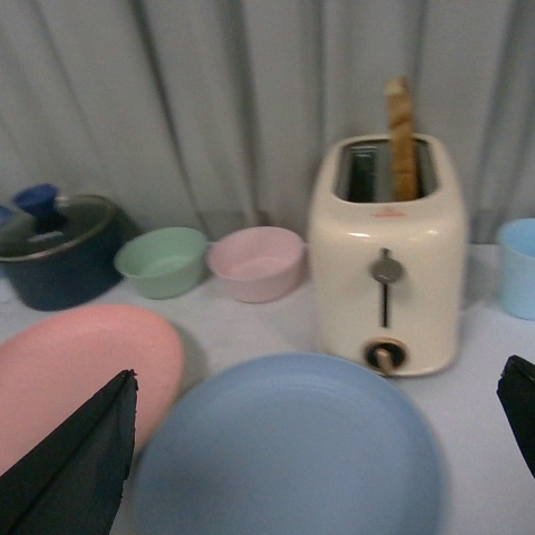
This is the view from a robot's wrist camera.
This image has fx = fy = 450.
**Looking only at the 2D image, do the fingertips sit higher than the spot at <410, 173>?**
No.

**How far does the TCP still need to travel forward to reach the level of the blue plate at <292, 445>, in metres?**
Around 0.170 metres to go.

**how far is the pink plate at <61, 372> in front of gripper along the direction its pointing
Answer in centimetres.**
Approximately 28.0 centimetres.

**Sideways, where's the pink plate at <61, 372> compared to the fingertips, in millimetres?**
Maybe 226 millimetres left.

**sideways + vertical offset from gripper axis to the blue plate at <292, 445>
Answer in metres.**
It's 0.015 metres right and 0.238 metres down.

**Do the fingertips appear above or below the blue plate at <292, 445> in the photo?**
The fingertips appear above the blue plate at <292, 445> in the photo.

